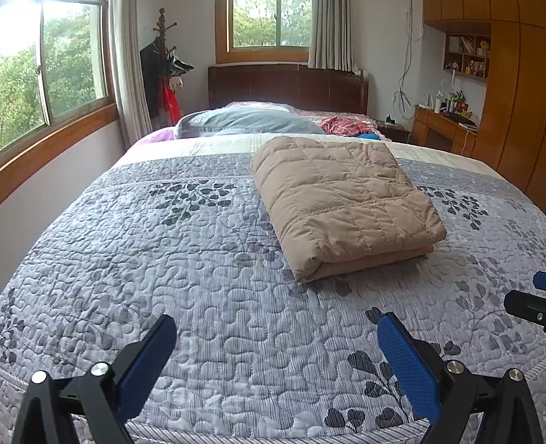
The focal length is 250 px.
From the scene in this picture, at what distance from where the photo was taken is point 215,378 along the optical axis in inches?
7.83

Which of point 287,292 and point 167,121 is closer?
point 287,292

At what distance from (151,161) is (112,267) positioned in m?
0.403

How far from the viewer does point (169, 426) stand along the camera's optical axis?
153mm

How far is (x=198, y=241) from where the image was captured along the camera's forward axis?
35.5cm

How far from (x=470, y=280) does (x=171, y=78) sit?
245.1 centimetres

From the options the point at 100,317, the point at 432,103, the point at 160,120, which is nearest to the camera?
the point at 100,317

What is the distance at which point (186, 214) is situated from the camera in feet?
1.353

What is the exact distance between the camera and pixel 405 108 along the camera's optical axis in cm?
249.4

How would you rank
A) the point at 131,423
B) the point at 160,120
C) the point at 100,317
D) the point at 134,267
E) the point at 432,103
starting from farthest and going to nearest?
1. the point at 432,103
2. the point at 160,120
3. the point at 134,267
4. the point at 100,317
5. the point at 131,423

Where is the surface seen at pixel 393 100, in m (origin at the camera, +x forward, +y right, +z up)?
(2.463, 1.407, 1.464)

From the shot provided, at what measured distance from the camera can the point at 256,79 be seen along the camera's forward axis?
7.730 ft

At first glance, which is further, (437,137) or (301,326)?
(437,137)

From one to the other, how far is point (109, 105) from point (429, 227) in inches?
79.25

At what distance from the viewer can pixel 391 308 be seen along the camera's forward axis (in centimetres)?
26.2

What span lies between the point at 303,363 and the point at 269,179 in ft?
0.876

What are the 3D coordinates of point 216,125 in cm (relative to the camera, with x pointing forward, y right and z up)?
(103.0, -25.0, 42.8)

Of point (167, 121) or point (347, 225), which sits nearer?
point (347, 225)

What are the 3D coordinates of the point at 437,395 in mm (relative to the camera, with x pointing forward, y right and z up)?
(51, 52, -53)

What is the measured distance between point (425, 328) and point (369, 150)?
0.320 m

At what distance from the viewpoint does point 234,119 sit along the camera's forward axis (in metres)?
1.038

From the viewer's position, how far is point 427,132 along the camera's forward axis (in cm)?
232.9

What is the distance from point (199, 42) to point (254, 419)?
3002mm
